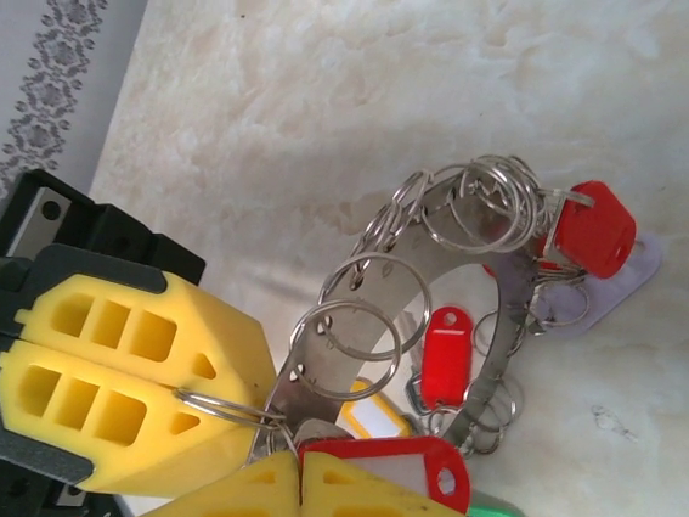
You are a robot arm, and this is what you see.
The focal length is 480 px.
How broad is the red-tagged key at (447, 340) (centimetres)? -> 2.0 cm.
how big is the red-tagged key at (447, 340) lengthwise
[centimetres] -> 4.3 cm.
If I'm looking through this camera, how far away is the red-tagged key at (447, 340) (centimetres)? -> 21.5 cm.
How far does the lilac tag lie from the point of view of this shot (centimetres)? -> 19.2 cm.
